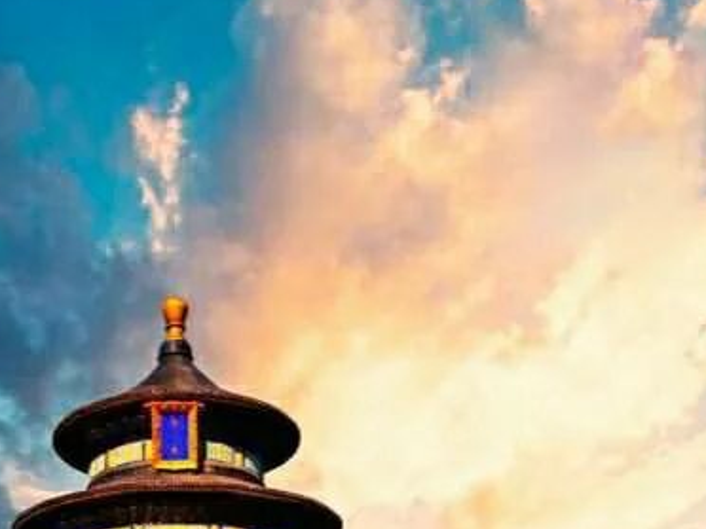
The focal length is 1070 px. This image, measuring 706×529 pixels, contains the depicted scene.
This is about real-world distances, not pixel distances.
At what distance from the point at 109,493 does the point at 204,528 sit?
4.86 m

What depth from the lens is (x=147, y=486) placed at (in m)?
48.1

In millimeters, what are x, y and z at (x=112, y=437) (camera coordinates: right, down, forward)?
(-12617, 9172, 54823)

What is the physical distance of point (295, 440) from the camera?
195 ft

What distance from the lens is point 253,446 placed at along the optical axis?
56707mm

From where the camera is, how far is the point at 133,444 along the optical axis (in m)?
53.9

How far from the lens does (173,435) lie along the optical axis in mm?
52360

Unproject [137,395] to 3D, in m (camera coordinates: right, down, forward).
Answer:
(-10.92, 6.72, 53.23)

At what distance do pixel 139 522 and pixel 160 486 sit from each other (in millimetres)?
2570

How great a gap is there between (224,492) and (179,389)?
711cm

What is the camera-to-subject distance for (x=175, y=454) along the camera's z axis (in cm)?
5198

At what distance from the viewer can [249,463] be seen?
56.1m

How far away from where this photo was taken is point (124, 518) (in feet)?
162

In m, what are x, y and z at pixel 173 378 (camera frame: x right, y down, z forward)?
(-9.50, 6.13, 55.95)

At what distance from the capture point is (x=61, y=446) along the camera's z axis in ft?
187
